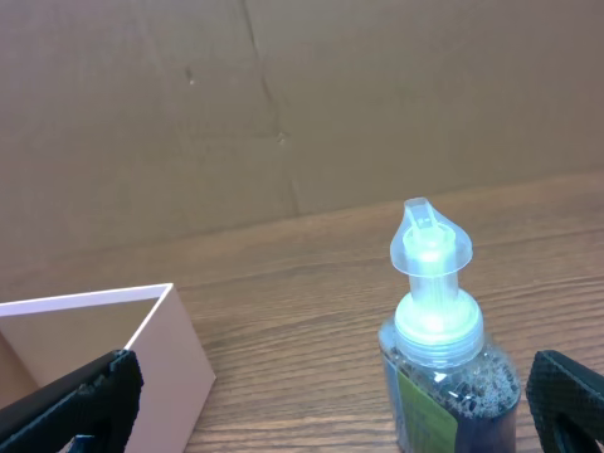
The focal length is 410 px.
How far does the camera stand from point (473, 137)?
1.832 ft

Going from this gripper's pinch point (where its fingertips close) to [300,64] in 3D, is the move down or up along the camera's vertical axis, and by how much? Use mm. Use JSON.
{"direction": "up", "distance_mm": 249}

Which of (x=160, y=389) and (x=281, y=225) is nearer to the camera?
(x=160, y=389)

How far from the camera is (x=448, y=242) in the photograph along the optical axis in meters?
0.177

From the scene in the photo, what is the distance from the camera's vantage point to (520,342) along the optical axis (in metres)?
0.318

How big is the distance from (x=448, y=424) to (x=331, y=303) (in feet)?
0.787

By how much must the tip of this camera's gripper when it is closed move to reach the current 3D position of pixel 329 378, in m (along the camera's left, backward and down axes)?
(-0.017, -0.241, 0.091)

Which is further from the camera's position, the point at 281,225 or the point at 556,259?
the point at 281,225

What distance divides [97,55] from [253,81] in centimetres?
21.1

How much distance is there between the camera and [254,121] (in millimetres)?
581

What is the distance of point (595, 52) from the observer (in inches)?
19.37

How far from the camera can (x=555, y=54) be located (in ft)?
1.637

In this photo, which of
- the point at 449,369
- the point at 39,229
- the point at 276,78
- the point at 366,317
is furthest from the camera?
the point at 39,229

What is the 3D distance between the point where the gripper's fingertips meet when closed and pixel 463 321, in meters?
0.114

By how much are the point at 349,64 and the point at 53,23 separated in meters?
0.389

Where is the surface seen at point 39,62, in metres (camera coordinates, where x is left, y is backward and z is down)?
(0.355, -0.573, -0.223)

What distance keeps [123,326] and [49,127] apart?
16.22 inches

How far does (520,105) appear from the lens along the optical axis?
531 mm

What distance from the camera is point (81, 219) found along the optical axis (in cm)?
68.6

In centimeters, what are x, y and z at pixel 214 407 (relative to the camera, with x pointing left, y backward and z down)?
(7.1, -33.9, 14.8)

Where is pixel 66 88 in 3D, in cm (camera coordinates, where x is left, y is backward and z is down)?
(32.7, -58.6, -19.2)

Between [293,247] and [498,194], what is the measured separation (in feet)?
0.971

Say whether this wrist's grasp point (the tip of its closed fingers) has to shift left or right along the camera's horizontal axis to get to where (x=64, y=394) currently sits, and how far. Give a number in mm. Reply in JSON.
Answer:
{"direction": "left", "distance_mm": 48}

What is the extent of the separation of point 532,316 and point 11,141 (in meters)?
0.726

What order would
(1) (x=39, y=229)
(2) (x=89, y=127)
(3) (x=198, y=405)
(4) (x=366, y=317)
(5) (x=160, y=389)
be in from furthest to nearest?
1. (1) (x=39, y=229)
2. (2) (x=89, y=127)
3. (4) (x=366, y=317)
4. (3) (x=198, y=405)
5. (5) (x=160, y=389)

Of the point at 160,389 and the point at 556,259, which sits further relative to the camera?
the point at 556,259

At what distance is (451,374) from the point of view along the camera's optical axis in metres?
0.185
